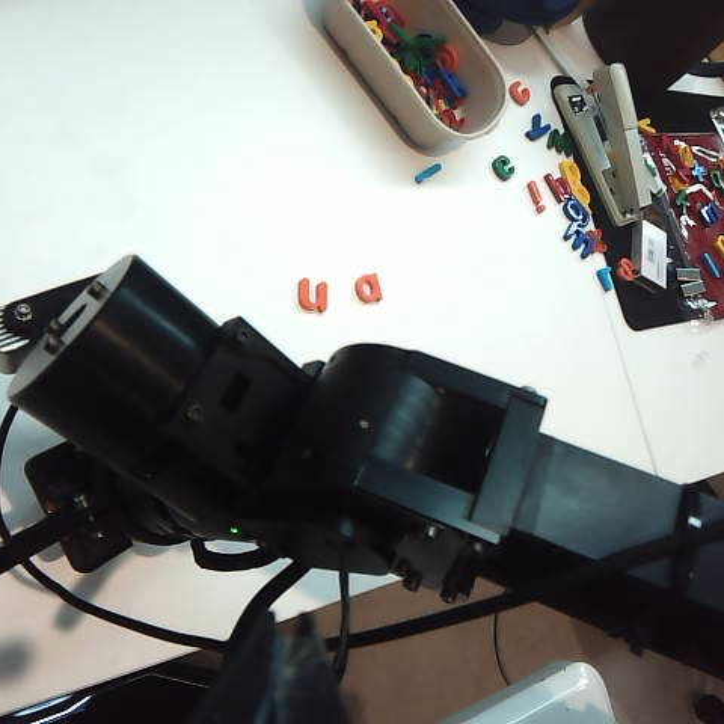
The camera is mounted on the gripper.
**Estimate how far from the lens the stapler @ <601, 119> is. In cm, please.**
About 72 cm

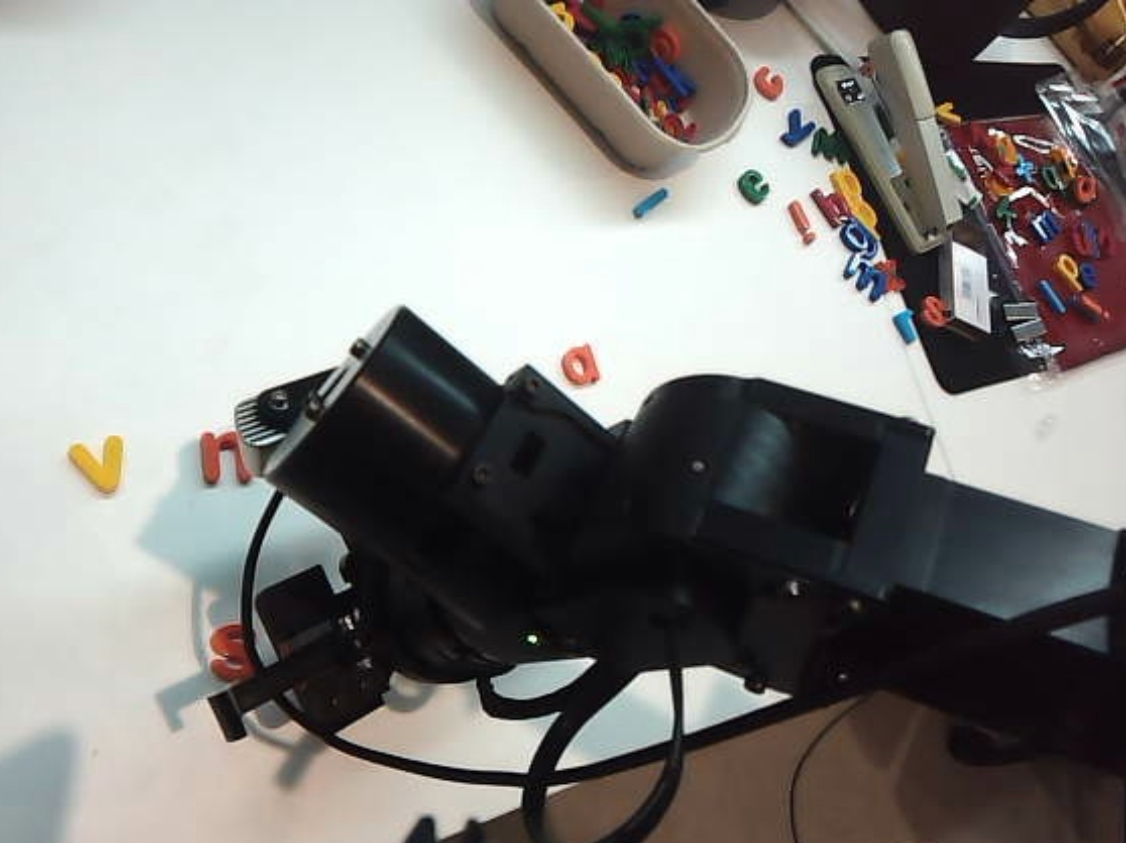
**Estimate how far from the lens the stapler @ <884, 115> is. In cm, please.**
About 71 cm

